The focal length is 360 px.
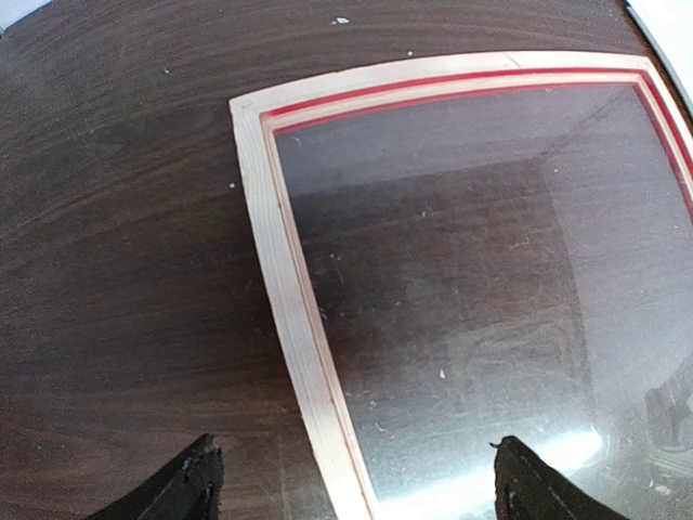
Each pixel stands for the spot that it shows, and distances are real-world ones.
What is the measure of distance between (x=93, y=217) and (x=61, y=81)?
0.473 feet

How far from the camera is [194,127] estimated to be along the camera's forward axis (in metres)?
0.198

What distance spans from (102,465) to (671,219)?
424 millimetres

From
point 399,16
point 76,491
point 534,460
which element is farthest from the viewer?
point 399,16

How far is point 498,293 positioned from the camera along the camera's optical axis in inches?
7.39

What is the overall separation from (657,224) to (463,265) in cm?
16.4

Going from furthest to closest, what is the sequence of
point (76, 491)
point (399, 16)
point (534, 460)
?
point (399, 16), point (76, 491), point (534, 460)

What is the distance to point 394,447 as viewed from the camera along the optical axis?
17.3 cm

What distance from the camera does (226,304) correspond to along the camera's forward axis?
18.2cm

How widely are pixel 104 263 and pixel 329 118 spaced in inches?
6.30

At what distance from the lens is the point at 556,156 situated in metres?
0.203

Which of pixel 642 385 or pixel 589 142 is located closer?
pixel 642 385

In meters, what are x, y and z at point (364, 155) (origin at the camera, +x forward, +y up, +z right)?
(0.197, 0.064, 0.005)

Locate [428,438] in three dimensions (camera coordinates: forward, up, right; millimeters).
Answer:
(174, -87, 38)

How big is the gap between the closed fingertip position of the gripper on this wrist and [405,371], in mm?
90

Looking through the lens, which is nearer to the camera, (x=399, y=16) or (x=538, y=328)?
(x=538, y=328)

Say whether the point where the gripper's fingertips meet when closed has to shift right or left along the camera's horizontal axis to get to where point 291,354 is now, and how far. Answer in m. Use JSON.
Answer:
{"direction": "left", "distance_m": 0.033}

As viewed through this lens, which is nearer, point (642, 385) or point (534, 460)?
point (534, 460)

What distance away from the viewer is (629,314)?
0.619 ft

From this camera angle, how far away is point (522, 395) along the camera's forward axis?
0.179 meters

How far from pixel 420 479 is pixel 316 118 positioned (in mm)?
210

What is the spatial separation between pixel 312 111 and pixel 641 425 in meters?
0.294

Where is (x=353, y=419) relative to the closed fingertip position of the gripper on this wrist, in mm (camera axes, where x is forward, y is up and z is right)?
(82, -23, -2)

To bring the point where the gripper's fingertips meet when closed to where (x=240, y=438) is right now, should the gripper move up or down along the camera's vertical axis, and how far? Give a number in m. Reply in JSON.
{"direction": "down", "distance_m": 0.035}

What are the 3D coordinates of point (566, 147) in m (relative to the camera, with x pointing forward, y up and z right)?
(0.204, 0.081, 0.140)

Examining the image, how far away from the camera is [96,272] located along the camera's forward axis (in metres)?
0.182

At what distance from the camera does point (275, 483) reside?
16.8 centimetres
